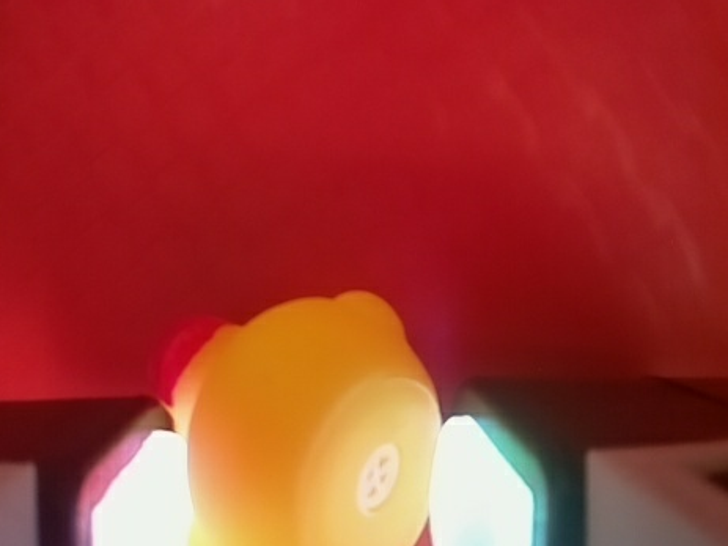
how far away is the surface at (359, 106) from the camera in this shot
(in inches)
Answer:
3.6
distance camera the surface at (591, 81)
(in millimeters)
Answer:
89
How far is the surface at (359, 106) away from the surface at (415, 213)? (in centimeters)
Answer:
2.1
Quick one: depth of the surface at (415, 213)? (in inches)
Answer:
3.7
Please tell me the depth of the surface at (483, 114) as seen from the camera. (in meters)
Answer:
0.090
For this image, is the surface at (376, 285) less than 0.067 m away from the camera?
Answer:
no
